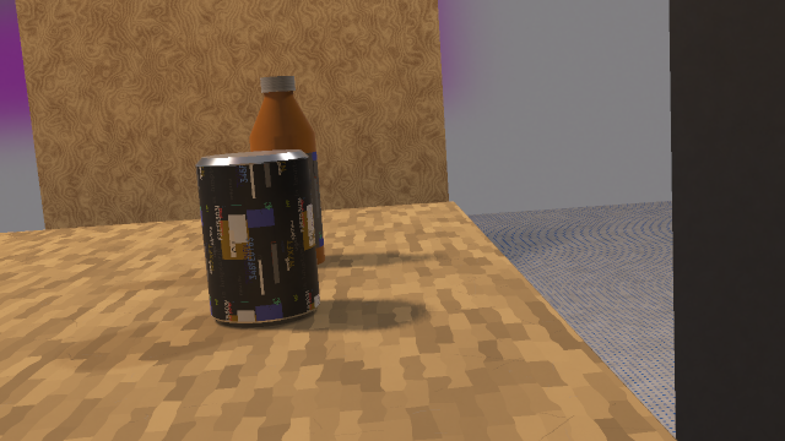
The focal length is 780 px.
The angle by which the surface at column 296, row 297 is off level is 90 deg.
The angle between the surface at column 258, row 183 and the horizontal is 90 deg.
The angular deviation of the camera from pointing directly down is 82 deg.
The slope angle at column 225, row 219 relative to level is 90 deg.
